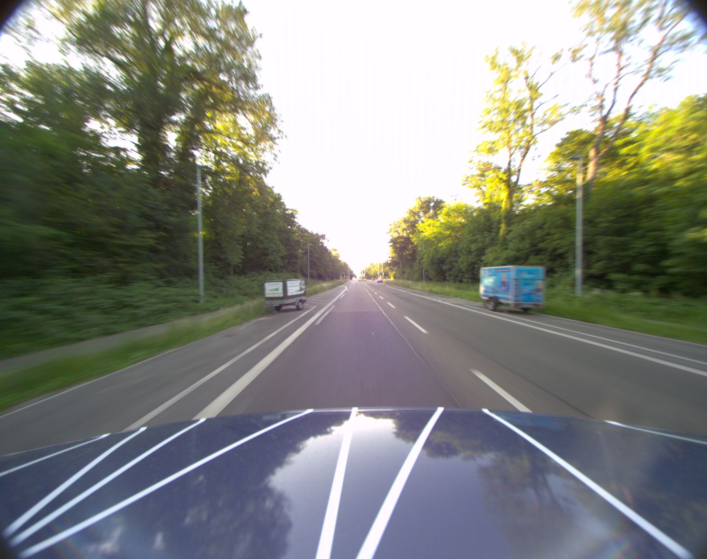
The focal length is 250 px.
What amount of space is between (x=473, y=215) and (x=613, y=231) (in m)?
21.2

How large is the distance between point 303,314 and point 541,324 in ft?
32.2

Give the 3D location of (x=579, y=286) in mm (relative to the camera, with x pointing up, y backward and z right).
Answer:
(-463, -16202, 14585)

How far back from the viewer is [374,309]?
13143mm

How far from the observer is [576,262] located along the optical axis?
16.8m

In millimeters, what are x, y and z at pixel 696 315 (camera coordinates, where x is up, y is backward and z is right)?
(-1350, -9429, 12929)

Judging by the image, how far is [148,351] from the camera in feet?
19.5

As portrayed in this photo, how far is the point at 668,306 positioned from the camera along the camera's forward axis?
10.8 metres

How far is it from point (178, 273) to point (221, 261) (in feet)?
31.9

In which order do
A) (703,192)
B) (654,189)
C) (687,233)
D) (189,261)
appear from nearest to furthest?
(687,233) → (703,192) → (654,189) → (189,261)

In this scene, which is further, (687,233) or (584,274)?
(584,274)

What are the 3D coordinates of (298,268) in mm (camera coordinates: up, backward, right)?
(2006, -48121, -10511)

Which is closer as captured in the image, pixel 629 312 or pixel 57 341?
pixel 57 341

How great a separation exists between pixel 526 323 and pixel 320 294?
20250 millimetres

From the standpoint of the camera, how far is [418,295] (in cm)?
2318

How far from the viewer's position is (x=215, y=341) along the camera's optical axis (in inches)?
289

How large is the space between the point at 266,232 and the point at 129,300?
2967 cm

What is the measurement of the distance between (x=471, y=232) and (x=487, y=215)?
4530mm

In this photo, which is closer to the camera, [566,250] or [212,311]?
[212,311]

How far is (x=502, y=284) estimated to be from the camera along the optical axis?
11.2 metres

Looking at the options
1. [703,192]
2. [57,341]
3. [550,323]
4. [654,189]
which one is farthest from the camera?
[654,189]

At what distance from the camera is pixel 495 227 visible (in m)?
27.4

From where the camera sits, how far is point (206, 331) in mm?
8278
